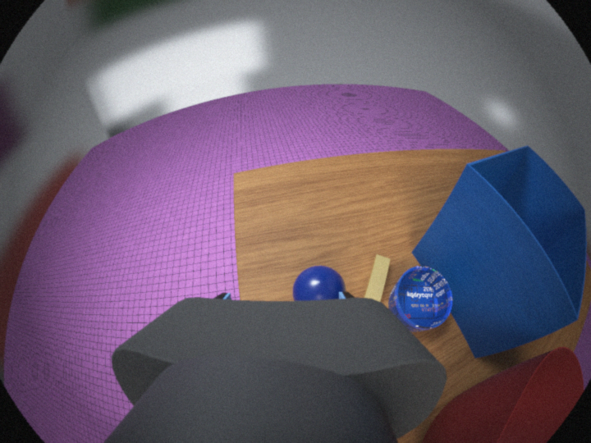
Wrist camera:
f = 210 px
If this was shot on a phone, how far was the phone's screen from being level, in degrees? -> 39°
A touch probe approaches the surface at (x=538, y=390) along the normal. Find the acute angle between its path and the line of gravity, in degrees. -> 79°
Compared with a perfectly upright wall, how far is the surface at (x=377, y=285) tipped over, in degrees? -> 90°
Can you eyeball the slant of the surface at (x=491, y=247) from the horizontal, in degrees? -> 90°
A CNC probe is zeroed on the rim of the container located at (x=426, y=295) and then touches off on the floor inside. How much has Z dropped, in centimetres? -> 2.7 centimeters
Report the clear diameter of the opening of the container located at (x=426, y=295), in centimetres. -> 7.2 centimeters
